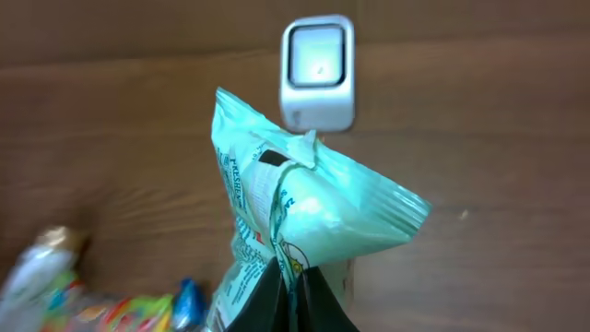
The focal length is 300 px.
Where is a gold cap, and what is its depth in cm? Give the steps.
Position in the image: (60, 238)
Endpoints: (58, 248), (64, 226)
Apparent span = √((64 − 58)² + (248 − 226)²) = 23 px
Physical span ≈ 2.8 cm
Depth = focal length × physical span / apparent span = 300 × 2.8 / 23 = 36.5 cm
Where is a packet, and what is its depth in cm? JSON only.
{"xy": [324, 212], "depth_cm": 8.4}
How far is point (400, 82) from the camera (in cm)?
41.4
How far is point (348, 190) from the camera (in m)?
0.09
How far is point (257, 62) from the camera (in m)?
0.48
